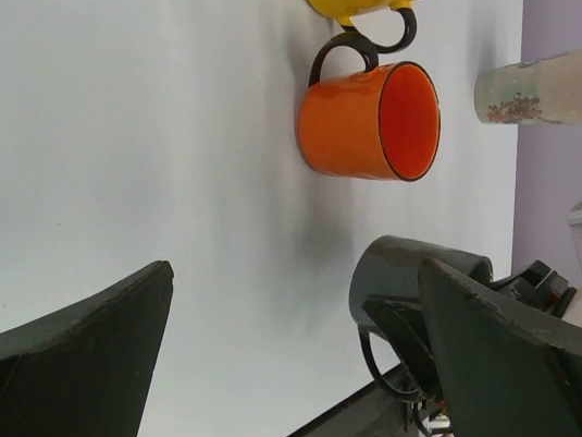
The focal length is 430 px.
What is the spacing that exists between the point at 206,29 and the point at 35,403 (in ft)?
0.857

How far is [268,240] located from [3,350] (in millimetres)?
266

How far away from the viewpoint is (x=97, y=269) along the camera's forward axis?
0.250 m

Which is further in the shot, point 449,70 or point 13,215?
point 449,70

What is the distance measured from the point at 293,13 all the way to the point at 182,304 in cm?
23.8

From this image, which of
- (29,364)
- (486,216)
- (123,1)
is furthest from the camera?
(486,216)

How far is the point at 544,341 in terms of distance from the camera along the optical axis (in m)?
0.073

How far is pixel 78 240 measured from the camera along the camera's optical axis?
0.241 meters

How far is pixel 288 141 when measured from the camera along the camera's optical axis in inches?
13.64

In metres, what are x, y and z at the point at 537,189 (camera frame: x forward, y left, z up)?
(0.737, -0.437, 0.052)

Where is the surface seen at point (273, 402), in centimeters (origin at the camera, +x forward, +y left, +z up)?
(36.2, 1.5, -15.7)

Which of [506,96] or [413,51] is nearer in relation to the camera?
[413,51]

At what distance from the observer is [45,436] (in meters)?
0.081

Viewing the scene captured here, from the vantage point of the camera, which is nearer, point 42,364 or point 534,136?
point 42,364

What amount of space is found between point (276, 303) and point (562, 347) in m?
0.296

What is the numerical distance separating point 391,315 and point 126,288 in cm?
23.2

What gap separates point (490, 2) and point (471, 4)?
0.064m

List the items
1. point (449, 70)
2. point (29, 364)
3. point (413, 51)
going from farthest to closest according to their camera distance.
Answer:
point (449, 70), point (413, 51), point (29, 364)

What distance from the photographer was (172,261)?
283 millimetres

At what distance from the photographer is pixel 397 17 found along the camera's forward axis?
0.434m

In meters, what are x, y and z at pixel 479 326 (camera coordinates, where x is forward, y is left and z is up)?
(0.093, -0.042, -0.024)

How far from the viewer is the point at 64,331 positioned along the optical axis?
89 mm

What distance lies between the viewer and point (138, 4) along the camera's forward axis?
0.825ft
